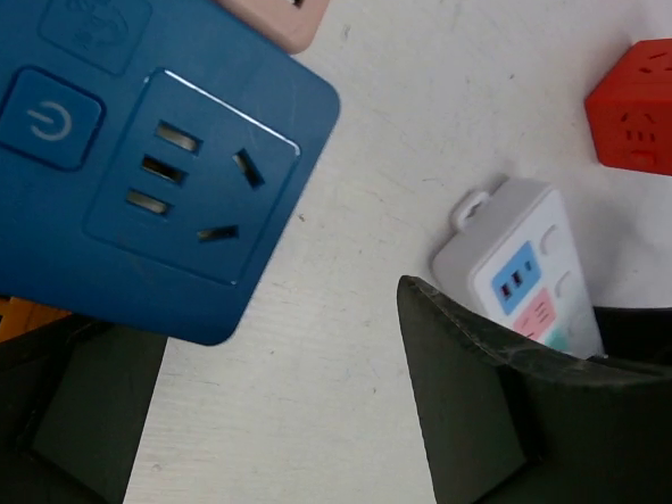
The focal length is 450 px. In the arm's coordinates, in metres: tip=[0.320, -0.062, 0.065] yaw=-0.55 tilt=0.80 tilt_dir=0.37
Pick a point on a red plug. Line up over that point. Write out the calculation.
Red plug: at (630, 105)
Spot straight below the gripper: (227, 248)
Gap right in the picture ≈ 0.242 m
Gap up in the picture ≈ 0.059 m
Picture right, in the arm's axes = (cos(yaw), sin(yaw)) = (cos(-0.55), sin(-0.55)) = (0.853, -0.523)
Picture up, in the arm's axes = (-sin(yaw), cos(yaw)) = (0.523, 0.853)
Move = gap right * picture right + gap up * picture up = 0.242 * (0.853, -0.523) + 0.059 * (0.523, 0.853) = (0.237, -0.076) m
Target = tip + move = (0.320, -0.062) + (0.237, -0.076) = (0.557, -0.138) m
Length of the move = sqrt(0.237^2 + (-0.076)^2) = 0.249 m
Lined up before the move (within 0.02 m)? 0.249 >= 0.02, so no
